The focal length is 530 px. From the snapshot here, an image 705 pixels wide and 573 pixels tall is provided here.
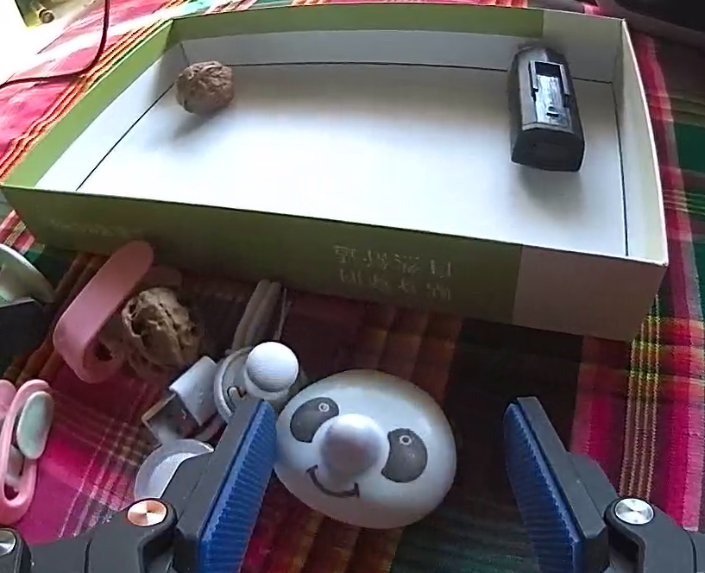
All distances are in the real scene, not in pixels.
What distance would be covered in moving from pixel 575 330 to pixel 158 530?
118 mm

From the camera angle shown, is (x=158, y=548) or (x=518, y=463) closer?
(x=158, y=548)

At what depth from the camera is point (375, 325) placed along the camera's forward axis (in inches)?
6.28

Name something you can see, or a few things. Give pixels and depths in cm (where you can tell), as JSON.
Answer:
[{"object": "white panda toy", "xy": [368, 461], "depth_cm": 10.9}, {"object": "walnut", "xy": [205, 87], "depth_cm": 23.3}, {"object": "shallow green box", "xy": [644, 180]}, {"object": "black battery", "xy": [546, 109], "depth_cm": 17.7}, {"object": "pink case", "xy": [100, 310], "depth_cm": 15.3}]

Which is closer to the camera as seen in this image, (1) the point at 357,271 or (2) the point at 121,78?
(1) the point at 357,271

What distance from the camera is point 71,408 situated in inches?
6.24

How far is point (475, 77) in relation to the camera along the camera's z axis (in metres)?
0.230

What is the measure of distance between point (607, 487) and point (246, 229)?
115mm

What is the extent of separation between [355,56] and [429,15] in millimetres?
45

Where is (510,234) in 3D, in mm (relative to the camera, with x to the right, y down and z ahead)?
(52, -17, 170)

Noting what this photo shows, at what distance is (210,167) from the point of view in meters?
0.220

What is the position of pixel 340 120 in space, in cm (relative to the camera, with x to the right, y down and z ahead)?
(-0.6, -7.2, 22.5)

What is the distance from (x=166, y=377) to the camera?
0.474 feet

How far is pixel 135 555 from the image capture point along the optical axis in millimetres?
68

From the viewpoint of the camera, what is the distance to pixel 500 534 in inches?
4.58

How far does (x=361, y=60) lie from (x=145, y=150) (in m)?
0.116

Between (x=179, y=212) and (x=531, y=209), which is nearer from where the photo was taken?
(x=179, y=212)

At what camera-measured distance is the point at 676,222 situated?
0.164m
